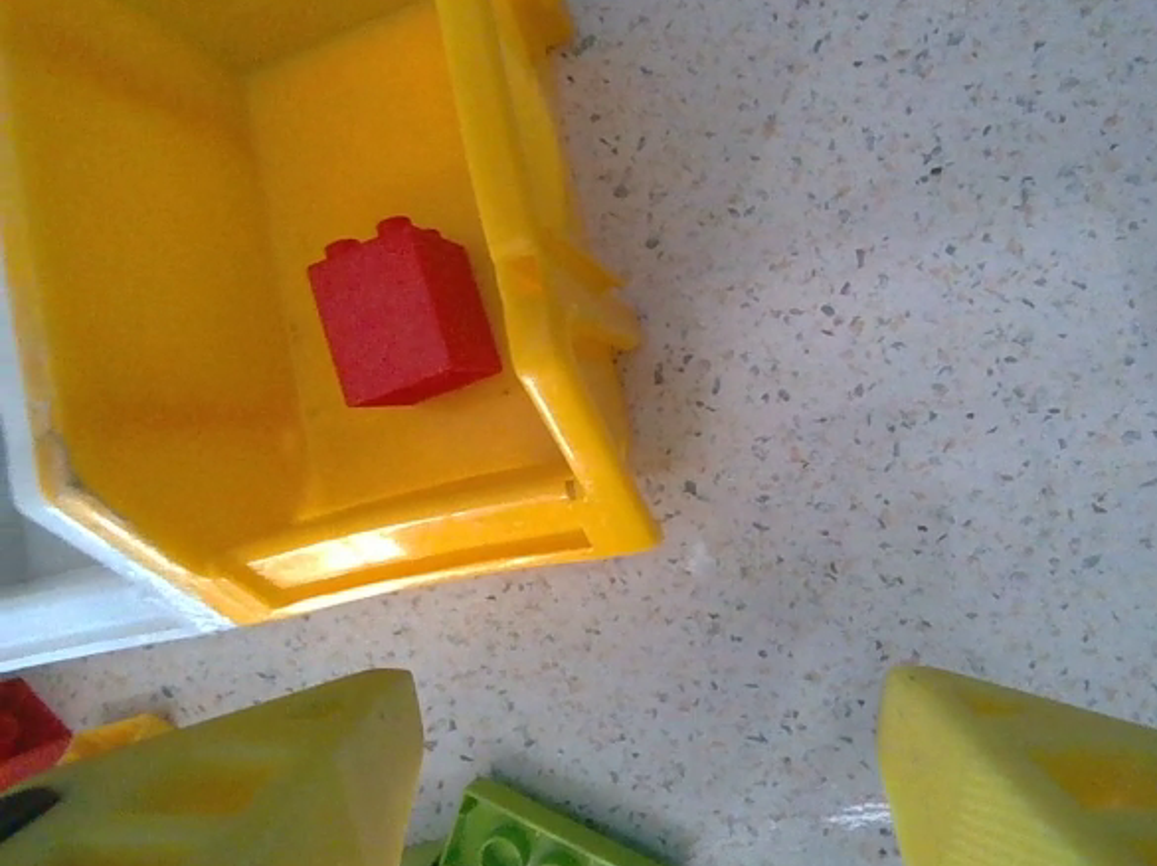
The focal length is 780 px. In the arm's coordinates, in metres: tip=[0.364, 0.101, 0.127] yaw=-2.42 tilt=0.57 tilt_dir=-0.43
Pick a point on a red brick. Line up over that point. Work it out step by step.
Red brick: pixel (400, 313)
Spot straight below the gripper: (756, 575)
Error right in the image ≈ -0.083 m
Error up in the image ≈ 0.068 m
Image right, in the arm's axes = (cos(yaw), sin(yaw)) = (cos(-2.42), sin(-2.42)) = (-0.751, -0.661)
Image up, in the arm's axes = (-sin(yaw), cos(yaw)) = (0.661, -0.751)
Move = error right × image right + error up × image up = -0.083 × (-0.751, -0.661) + 0.068 × (0.661, -0.751) = (0.107, 0.004) m
Target = tip + move = (0.364, 0.101) + (0.107, 0.004) = (0.471, 0.105) m
Distance to move = √(0.107² + 0.004²) = 0.107 m
Lined up already (within 0.02 m)? 0.107 ≥ 0.02, so no
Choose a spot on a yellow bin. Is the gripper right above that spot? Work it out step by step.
Yellow bin: pixel (161, 295)
Spot straight below the gripper: (756, 575)
Error right in the image ≈ -0.144 m
Error up in the image ≈ 0.073 m
Image right, in the arm's axes = (cos(yaw), sin(yaw)) = (cos(-2.42), sin(-2.42)) = (-0.751, -0.661)
Image up, in the arm's axes = (-sin(yaw), cos(yaw)) = (0.661, -0.751)
Move = error right × image right + error up × image up = -0.144 × (-0.751, -0.661) + 0.073 × (0.661, -0.751) = (0.156, 0.040) m
Target = tip + move = (0.364, 0.101) + (0.156, 0.040) = (0.520, 0.141) m
Distance to move = √(0.156² + 0.040²) = 0.161 m
Lined up (within 0.02 m)? 0.161 ≥ 0.02, so no
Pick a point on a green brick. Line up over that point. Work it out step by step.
Green brick: pixel (536, 851)
Spot straight below the gripper: (756, 575)
Error right in the image ≈ -0.060 m
Error up in the image ≈ -0.075 m
Image right, in the arm's axes = (cos(yaw), sin(yaw)) = (cos(-2.42), sin(-2.42)) = (-0.751, -0.661)
Image up, in the arm's axes = (-sin(yaw), cos(yaw)) = (0.661, -0.751)
Move = error right × image right + error up × image up = -0.060 × (-0.751, -0.661) + (-0.075) × (0.661, -0.751) = (-0.005, 0.096) m
Target = tip + move = (0.364, 0.101) + (-0.005, 0.096) = (0.359, 0.197) m
Distance to move = √((-0.005)² + 0.096²) = 0.096 m
Lined up already (within 0.02 m)? 0.096 ≥ 0.02, so no
